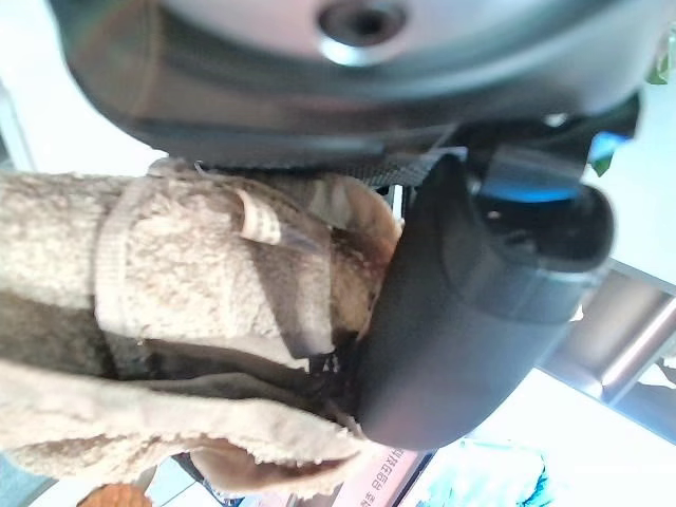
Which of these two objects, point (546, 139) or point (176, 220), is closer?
point (546, 139)

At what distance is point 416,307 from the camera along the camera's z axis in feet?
0.22

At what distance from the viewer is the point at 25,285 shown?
7.4 cm

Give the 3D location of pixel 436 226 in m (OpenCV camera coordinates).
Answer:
(0.015, -0.008, 0.060)

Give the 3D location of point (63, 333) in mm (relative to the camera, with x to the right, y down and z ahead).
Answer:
(-72, 16, 77)

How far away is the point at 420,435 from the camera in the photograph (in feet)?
0.28

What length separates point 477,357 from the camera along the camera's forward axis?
64mm

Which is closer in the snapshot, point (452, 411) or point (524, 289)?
point (524, 289)

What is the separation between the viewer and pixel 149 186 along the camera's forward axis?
0.08 metres

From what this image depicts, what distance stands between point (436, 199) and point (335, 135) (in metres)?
0.02

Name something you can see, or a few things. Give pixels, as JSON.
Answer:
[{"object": "cloth", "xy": [180, 276]}]

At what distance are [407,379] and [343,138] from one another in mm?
55

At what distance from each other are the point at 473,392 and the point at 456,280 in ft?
0.09

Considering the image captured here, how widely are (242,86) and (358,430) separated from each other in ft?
0.29

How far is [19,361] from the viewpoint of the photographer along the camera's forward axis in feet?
0.24

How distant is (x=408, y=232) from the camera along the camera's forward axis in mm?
68

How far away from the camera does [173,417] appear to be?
0.08m

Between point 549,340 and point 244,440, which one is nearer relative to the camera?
point 549,340
